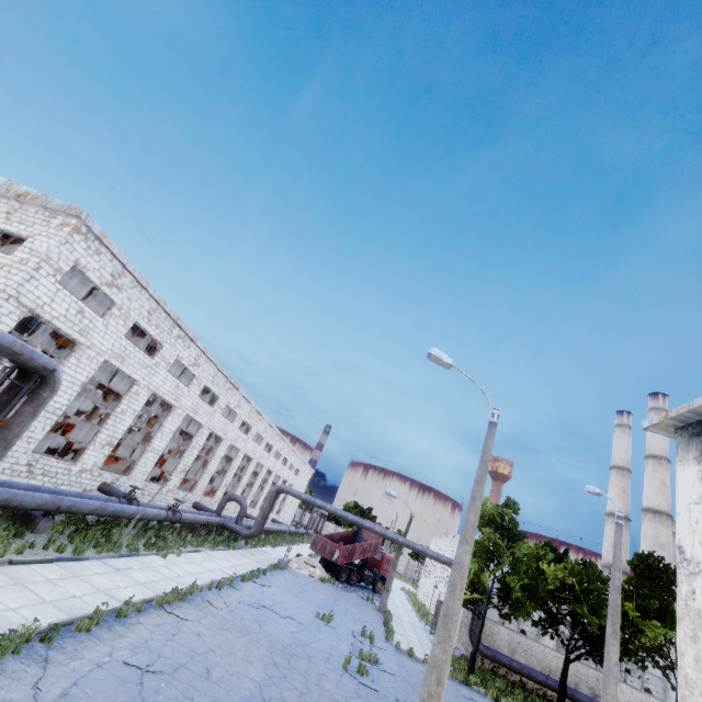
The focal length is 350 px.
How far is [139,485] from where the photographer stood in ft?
78.0

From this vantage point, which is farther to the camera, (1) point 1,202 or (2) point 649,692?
(2) point 649,692

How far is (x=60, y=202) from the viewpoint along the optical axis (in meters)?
15.2

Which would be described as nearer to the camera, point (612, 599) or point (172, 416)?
point (612, 599)

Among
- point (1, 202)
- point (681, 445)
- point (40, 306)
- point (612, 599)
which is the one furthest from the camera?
point (1, 202)

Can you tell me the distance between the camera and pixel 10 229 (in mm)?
15016

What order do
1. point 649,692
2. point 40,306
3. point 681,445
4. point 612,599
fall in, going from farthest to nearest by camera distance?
point 649,692 > point 40,306 > point 612,599 > point 681,445

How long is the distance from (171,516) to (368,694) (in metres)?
14.2

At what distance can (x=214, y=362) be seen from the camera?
27.0 meters

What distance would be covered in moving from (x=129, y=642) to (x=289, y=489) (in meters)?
20.0

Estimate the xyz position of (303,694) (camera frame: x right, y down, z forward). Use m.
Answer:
(-1.37, 9.85, 10.05)

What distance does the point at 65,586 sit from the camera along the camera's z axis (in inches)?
397

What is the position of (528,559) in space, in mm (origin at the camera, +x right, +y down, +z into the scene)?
(11269, 13292, 22328)

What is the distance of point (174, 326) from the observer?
72.9 feet

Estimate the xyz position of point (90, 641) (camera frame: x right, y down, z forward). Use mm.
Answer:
(-6077, 6767, 8188)

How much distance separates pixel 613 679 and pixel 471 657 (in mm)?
10872

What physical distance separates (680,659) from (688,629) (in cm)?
62

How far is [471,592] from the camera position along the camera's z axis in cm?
2272

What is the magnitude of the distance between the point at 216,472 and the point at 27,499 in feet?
181

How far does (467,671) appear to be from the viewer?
19.5 metres

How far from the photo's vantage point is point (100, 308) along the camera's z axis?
24469mm

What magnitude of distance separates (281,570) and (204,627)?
15767mm

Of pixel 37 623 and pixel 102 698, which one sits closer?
pixel 102 698
